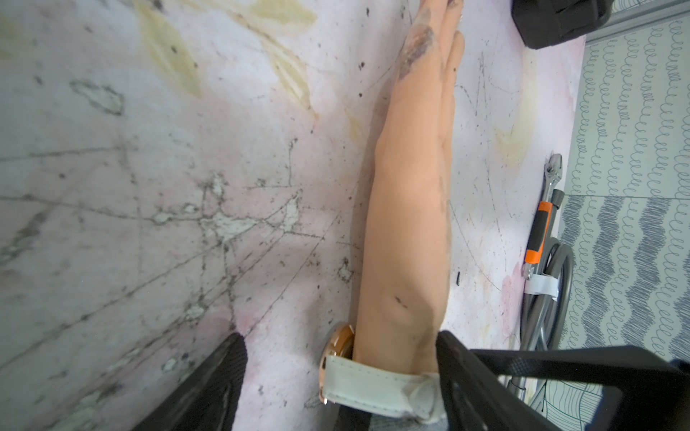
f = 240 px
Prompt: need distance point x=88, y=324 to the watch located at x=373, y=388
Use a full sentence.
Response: Point x=88, y=324 and the watch located at x=373, y=388 sit about 100 mm from each other.

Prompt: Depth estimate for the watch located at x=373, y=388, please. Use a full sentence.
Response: The distance between the lens and the watch located at x=373, y=388 is 101 mm.

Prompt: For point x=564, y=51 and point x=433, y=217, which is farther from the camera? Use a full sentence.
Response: Of point x=564, y=51 and point x=433, y=217, the more remote from the camera is point x=564, y=51.

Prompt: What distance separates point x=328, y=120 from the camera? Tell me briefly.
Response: The picture puts point x=328, y=120 at a depth of 113 mm.

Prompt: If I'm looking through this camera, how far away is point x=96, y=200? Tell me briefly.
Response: Point x=96, y=200 sits 67 mm from the camera.

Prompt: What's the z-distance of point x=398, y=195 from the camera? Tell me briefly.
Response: Point x=398, y=195 is at a depth of 106 mm.

